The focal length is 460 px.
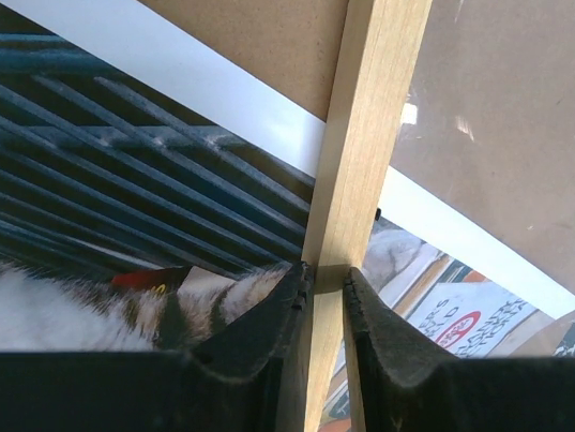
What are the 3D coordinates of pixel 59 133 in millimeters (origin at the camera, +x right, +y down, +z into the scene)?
(-55, -20, 118)

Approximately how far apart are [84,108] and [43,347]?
8.0cm

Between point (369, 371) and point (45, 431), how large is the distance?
0.149ft

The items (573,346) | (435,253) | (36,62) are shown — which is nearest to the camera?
(36,62)

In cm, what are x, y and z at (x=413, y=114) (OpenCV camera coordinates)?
(3.9, -3.1, 14.0)

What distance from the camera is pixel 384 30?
0.12 metres

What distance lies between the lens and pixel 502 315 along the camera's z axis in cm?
20.7

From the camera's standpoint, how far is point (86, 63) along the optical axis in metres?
0.11

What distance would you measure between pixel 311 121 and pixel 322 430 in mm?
156

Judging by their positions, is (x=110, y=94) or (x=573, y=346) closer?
(x=110, y=94)

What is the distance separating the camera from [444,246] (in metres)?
0.17

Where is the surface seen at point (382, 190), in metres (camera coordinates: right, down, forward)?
(0.032, -0.008, 0.152)

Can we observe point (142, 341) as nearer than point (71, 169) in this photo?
No

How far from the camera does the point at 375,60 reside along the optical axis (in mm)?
118

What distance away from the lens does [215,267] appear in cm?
15.1

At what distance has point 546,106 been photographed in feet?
0.49

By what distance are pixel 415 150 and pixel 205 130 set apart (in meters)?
0.07

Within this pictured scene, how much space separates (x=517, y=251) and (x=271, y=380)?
15.8cm

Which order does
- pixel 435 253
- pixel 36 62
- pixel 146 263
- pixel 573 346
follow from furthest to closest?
1. pixel 573 346
2. pixel 435 253
3. pixel 146 263
4. pixel 36 62

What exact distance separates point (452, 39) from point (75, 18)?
9.8 cm

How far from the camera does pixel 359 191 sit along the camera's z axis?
13.8 cm

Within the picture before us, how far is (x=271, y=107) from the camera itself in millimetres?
127
